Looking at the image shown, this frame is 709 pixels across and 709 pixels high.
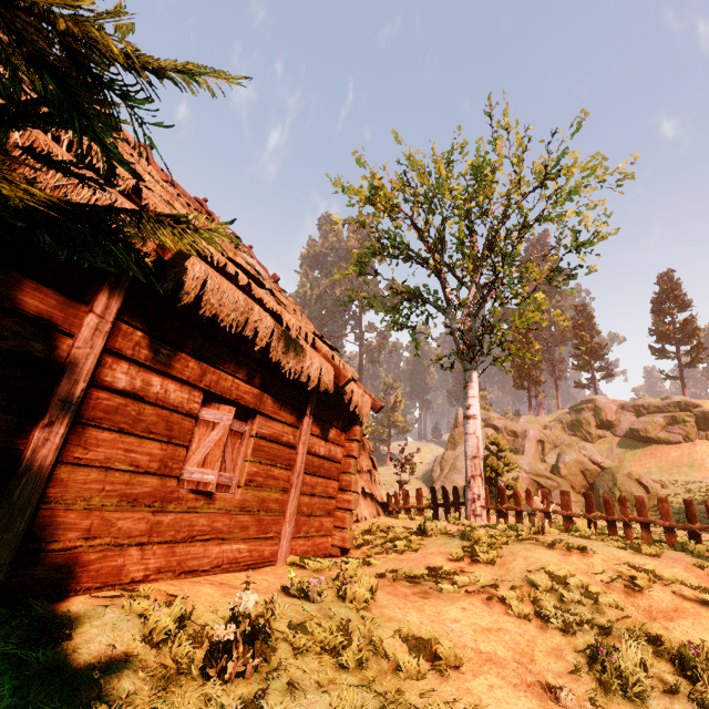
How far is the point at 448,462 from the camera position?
4066 cm

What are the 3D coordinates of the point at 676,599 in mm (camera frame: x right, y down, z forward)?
(4489, 3423, 4945)

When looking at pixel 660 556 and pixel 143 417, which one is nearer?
pixel 143 417

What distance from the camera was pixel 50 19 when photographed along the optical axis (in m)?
0.88

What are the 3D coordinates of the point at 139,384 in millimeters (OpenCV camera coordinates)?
(-2370, 335, 3898)

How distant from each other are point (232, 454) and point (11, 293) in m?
3.25

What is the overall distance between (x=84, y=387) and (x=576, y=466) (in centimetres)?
3469

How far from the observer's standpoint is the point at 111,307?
3.58 metres

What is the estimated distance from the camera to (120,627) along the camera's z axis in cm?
289

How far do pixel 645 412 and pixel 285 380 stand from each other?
42.5 metres

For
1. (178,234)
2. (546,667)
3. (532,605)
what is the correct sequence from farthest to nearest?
(532,605) > (546,667) > (178,234)

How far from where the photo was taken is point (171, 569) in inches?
163

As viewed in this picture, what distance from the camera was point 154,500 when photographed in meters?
3.99

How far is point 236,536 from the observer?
16.7ft

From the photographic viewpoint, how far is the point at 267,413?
5793 millimetres

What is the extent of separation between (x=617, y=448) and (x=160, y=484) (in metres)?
42.4

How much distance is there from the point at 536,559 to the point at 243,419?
208 inches

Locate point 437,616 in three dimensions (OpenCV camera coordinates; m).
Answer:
(1.04, 3.29, 4.45)

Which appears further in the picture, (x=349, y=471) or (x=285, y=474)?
(x=349, y=471)

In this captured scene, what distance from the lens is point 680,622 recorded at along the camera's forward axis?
15.0 ft

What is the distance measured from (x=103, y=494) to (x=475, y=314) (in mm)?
13386

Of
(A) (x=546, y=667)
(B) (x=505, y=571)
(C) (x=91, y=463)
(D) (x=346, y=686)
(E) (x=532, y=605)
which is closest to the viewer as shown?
(D) (x=346, y=686)

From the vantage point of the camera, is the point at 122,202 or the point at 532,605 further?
the point at 532,605
